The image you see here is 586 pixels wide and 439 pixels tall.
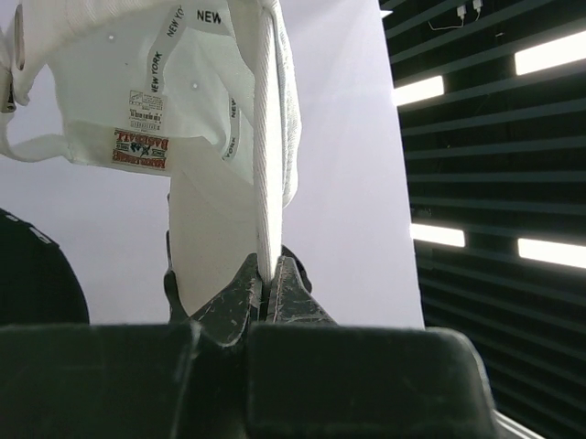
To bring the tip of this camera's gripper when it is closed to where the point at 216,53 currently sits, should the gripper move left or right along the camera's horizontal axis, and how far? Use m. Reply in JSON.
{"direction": "left", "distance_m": 0.039}

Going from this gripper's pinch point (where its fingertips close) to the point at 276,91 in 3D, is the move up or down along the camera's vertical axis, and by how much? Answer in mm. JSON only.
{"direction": "up", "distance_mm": 65}

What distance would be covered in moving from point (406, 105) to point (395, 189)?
162.3 cm

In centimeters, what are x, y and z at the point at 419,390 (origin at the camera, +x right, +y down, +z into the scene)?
(1.1, 1.4, 3.1)

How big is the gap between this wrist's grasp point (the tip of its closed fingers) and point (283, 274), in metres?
0.034

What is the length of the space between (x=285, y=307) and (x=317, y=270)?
0.709 meters

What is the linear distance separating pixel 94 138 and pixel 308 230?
0.549m

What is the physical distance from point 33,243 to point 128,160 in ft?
0.359

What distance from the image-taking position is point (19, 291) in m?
0.171

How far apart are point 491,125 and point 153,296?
1904 millimetres

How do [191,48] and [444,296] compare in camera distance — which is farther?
[444,296]

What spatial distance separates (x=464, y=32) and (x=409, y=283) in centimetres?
156.0

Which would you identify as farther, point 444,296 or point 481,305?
point 444,296

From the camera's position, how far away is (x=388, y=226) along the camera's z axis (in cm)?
87.1

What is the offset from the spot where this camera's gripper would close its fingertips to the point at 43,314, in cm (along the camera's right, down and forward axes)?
(-11.5, 2.8, 2.7)

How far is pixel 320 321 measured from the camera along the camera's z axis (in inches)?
3.11

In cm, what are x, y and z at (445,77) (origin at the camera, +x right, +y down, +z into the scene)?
(88.6, -81.2, 198.4)

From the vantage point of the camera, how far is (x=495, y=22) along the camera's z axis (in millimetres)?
1676

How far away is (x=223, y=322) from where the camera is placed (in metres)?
0.079

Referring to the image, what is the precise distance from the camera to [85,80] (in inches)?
9.34

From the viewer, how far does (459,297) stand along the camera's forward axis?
2391mm

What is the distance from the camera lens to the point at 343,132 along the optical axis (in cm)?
78.7

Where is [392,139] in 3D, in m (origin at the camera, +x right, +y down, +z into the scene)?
(0.251, -0.198, 0.850)

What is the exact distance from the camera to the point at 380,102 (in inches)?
32.45

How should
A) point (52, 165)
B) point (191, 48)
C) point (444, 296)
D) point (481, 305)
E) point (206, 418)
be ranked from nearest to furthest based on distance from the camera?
1. point (206, 418)
2. point (191, 48)
3. point (52, 165)
4. point (481, 305)
5. point (444, 296)

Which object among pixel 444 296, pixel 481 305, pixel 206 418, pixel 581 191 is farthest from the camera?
pixel 444 296

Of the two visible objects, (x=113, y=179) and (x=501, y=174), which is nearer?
(x=113, y=179)
